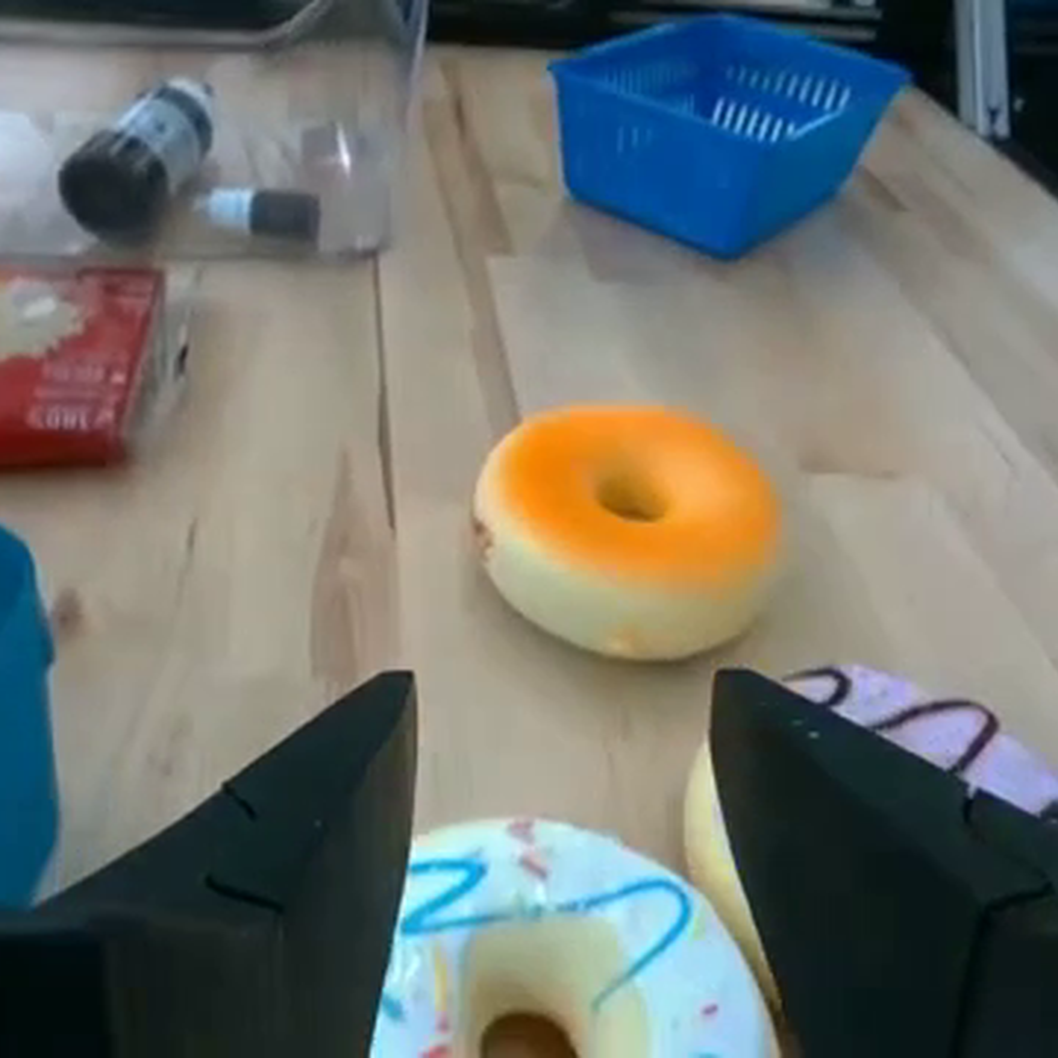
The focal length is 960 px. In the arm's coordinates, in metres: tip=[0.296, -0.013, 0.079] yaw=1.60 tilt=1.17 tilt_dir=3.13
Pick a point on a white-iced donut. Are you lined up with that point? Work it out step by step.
White-iced donut: pixel (556, 930)
Spot straight below the gripper: (507, 971)
Gap right in the picture ≈ 0.008 m
Gap up in the picture ≈ 0.007 m
Picture right, in the arm's axes = (cos(yaw), sin(yaw)) = (cos(1.60), sin(1.60)) = (-0.029, 1.000)
Picture up, in the arm's axes = (-sin(yaw), cos(yaw)) = (-1.000, -0.029)
Move = gap right * picture right + gap up * picture up = 0.008 * (-0.029, 1.000) + 0.007 * (-1.000, -0.029) = (-0.007, 0.008) m
New position = tip + move = (0.296, -0.013) + (-0.007, 0.008) = (0.289, -0.005) m
Distance to move = sqrt((-0.007)^2 + 0.008^2) = 0.011 m
Lined up (within 0.02 m)? 0.011 < 0.02, so yes
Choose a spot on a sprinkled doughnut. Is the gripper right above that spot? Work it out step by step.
Sprinkled doughnut: pixel (941, 730)
Spot straight below the gripper: (507, 971)
Gap right in the picture ≈ 0.093 m
Gap up in the picture ≈ 0.051 m
Picture right, in the arm's axes = (cos(yaw), sin(yaw)) = (cos(1.60), sin(1.60)) = (-0.029, 1.000)
Picture up, in the arm's axes = (-sin(yaw), cos(yaw)) = (-1.000, -0.029)
Move = gap right * picture right + gap up * picture up = 0.093 * (-0.029, 1.000) + 0.051 * (-1.000, -0.029) = (-0.054, 0.092) m
New position = tip + move = (0.296, -0.013) + (-0.054, 0.092) = (0.242, 0.079) m
Distance to move = sqrt((-0.054)^2 + 0.092^2) = 0.107 m
Lined up (within 0.02 m)? 0.107 >= 0.02, so no
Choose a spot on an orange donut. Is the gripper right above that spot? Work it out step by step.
Orange donut: pixel (636, 577)
Spot straight below the gripper: (507, 971)
Gap right in the picture ≈ 0.032 m
Gap up in the picture ≈ 0.092 m
Picture right, in the arm's axes = (cos(yaw), sin(yaw)) = (cos(1.60), sin(1.60)) = (-0.029, 1.000)
Picture up, in the arm's axes = (-sin(yaw), cos(yaw)) = (-1.000, -0.029)
Move = gap right * picture right + gap up * picture up = 0.032 * (-0.029, 1.000) + 0.092 * (-1.000, -0.029) = (-0.093, 0.029) m
New position = tip + move = (0.296, -0.013) + (-0.093, 0.029) = (0.203, 0.016) m
Distance to move = sqrt((-0.093)^2 + 0.029^2) = 0.097 m
Lined up (within 0.02 m)? 0.097 >= 0.02, so no
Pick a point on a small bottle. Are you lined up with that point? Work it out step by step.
Small bottle: pixel (133, 163)
Spot straight below the gripper: (507, 971)
Gap right in the picture ≈ -0.133 m
Gap up in the picture ≈ 0.278 m
Picture right, in the arm's axes = (cos(yaw), sin(yaw)) = (cos(1.60), sin(1.60)) = (-0.029, 1.000)
Picture up, in the arm's axes = (-sin(yaw), cos(yaw)) = (-1.000, -0.029)
Move = gap right * picture right + gap up * picture up = -0.133 * (-0.029, 1.000) + 0.278 * (-1.000, -0.029) = (-0.274, -0.141) m
New position = tip + move = (0.296, -0.013) + (-0.274, -0.141) = (0.022, -0.154) m
Distance to move = sqrt((-0.274)^2 + (-0.141)^2) = 0.308 m
Lined up (within 0.02 m)? 0.308 >= 0.02, so no
